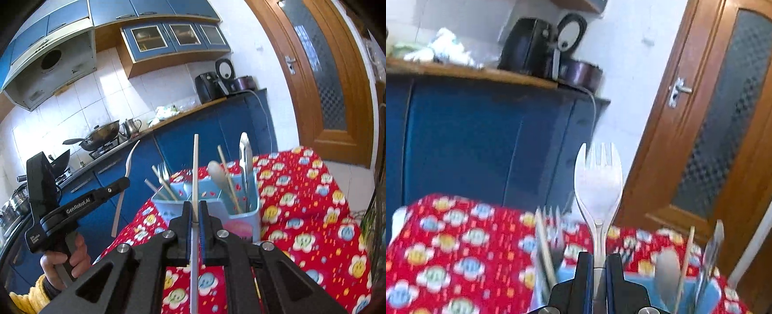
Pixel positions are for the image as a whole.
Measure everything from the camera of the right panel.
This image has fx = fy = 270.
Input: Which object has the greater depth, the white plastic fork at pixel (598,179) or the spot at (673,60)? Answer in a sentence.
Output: Ranking the white plastic fork at pixel (598,179) and the spot at (673,60) by depth, the farther comes out as the spot at (673,60).
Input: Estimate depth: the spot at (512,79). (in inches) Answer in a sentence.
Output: Seen from the camera, the spot at (512,79) lies at a depth of 31.1 inches.
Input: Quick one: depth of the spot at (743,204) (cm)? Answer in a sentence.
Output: The estimated depth of the spot at (743,204) from the camera is 135.7 centimeters.
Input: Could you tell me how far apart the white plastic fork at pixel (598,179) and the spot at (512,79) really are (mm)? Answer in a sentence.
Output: The straight-line distance between the white plastic fork at pixel (598,179) and the spot at (512,79) is 727 millimeters.
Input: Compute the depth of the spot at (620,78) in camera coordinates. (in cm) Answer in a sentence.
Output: The distance from the camera to the spot at (620,78) is 158.9 centimeters.
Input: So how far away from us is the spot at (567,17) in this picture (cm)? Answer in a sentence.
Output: The camera sees the spot at (567,17) at a depth of 141.9 centimeters.
